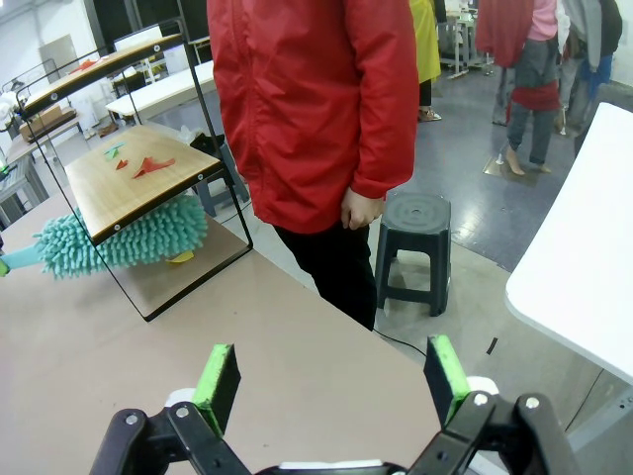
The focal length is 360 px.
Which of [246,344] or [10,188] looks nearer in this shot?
[246,344]

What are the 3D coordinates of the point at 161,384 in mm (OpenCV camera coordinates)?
(-196, 175, 399)

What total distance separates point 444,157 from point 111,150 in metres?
2.31

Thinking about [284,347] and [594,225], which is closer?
[284,347]

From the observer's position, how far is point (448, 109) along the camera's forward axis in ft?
10.39

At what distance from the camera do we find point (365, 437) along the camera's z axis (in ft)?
1.06

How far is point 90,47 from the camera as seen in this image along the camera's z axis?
4235 millimetres

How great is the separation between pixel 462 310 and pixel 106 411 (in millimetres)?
1345

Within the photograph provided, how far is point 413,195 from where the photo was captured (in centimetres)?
140.5

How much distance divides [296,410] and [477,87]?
14.103 feet

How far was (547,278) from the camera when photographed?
1.403ft

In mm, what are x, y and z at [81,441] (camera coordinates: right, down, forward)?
(-302, 251, 337)

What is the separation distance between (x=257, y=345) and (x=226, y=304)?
9.0 cm

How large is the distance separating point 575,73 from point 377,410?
3129 millimetres

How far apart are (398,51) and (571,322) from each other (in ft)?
1.45

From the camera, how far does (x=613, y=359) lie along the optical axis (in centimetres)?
30.9

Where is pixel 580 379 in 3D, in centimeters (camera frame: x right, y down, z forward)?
(98.5, 49.6, 100.5)

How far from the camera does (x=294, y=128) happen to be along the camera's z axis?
0.56 m

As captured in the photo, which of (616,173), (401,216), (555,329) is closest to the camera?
(555,329)

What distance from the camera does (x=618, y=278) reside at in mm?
396

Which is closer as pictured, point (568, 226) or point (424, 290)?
point (568, 226)

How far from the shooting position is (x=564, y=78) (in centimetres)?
204.2

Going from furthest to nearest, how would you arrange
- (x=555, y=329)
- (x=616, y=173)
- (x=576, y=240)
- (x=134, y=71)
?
(x=134, y=71) > (x=616, y=173) > (x=576, y=240) > (x=555, y=329)
